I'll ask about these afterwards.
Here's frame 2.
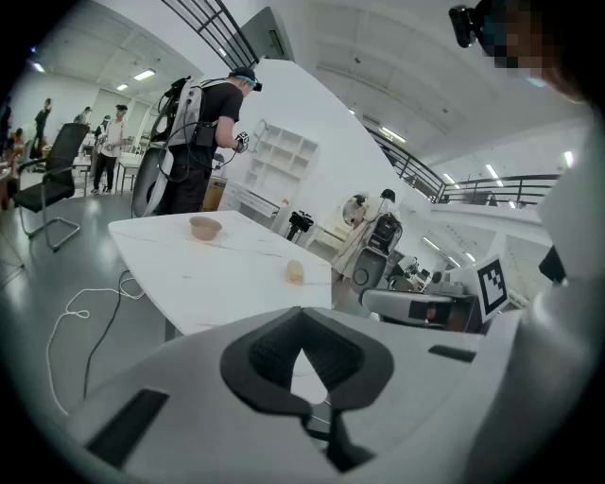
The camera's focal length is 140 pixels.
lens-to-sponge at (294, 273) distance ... 0.47 metres.
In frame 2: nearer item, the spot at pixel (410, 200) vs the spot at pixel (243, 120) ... The spot at pixel (243, 120).
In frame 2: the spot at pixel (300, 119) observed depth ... 2.05 metres.
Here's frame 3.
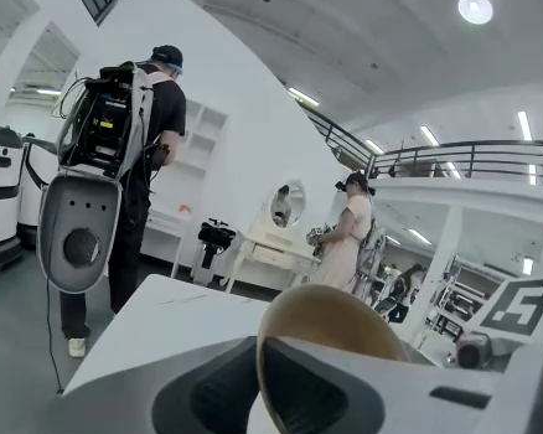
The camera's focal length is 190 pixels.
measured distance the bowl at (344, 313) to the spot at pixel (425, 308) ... 3.45 metres.
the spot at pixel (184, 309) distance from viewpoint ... 0.36 metres.
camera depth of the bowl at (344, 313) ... 0.13 metres.
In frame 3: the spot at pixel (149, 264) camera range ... 1.88 metres.
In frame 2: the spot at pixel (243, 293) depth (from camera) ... 0.34 metres.
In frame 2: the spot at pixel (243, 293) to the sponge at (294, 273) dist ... 0.19 metres.
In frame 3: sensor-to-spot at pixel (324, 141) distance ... 2.61 metres.
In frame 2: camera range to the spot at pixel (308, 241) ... 2.21 metres.
